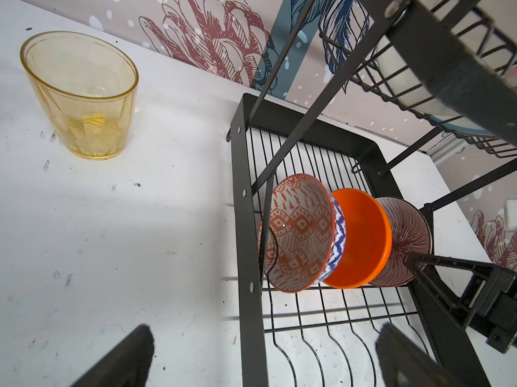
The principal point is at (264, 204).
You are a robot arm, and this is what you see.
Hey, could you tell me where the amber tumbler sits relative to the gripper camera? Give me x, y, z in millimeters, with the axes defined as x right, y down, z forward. (-160, -74, 197)
